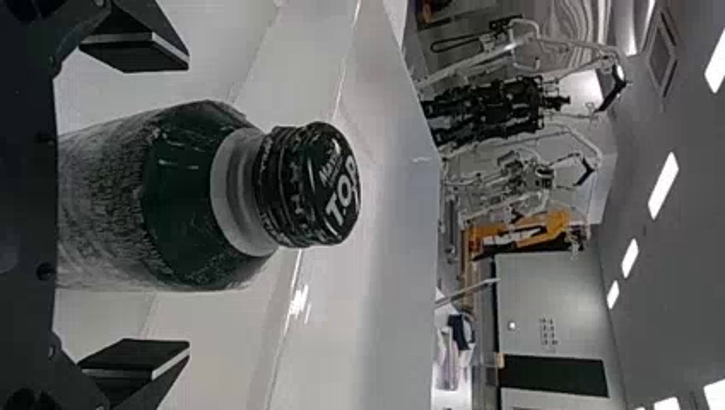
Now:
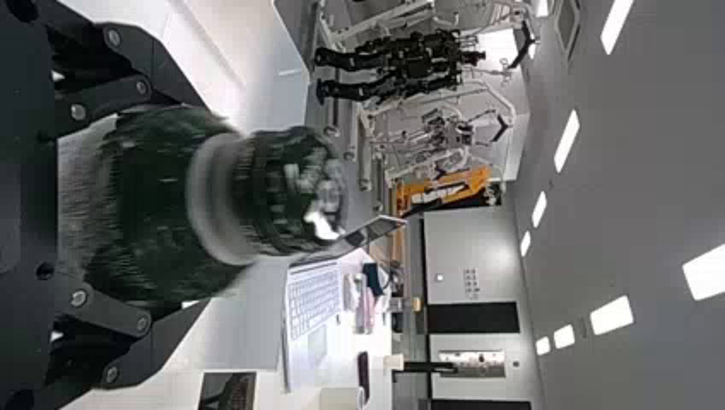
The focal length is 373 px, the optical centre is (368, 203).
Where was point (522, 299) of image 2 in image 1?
[610, 358]
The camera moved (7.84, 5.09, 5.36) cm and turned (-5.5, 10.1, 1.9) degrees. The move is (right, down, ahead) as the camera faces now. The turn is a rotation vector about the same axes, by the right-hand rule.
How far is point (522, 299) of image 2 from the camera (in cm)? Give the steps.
Same point in image 1: (610, 358)
Lens distortion: small
With the camera's turn undone = (610, 358) rotated by (5.5, -10.1, -1.9) degrees = (523, 300)
Parallax in x = 523 - 522 = 1 px, too small to triangulate
Depth by eye ~ 734.8 cm
